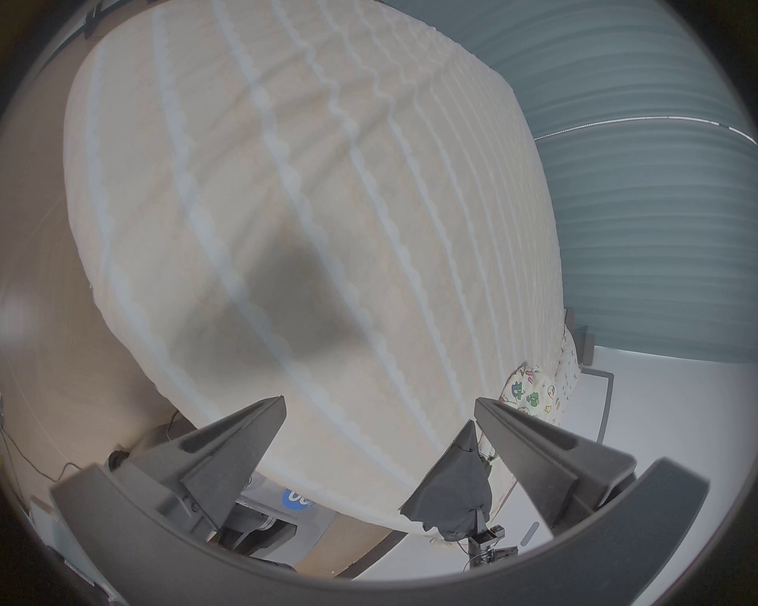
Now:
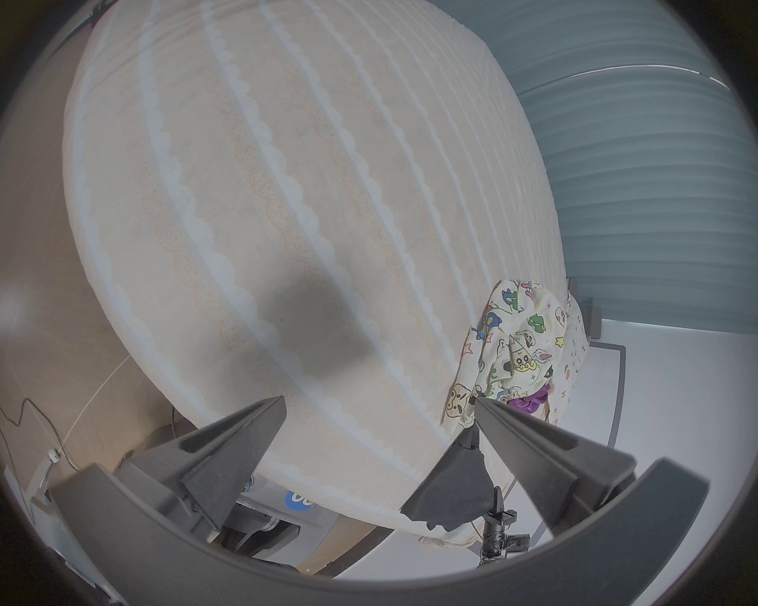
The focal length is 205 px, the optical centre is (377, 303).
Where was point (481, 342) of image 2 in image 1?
hidden
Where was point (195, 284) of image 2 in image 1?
[374, 471]
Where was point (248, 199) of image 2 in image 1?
[397, 423]
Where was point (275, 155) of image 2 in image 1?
[408, 391]
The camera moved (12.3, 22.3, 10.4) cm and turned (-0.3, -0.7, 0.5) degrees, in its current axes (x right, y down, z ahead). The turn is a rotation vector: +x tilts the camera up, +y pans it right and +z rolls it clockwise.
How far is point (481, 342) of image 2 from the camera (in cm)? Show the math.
Match in image 1: hidden, so can't triangulate
Estimated depth: about 28.6 cm
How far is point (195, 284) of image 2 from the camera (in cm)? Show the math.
Match in image 1: (374, 471)
Lens distortion: too large to triangulate
Estimated depth: about 11.0 cm
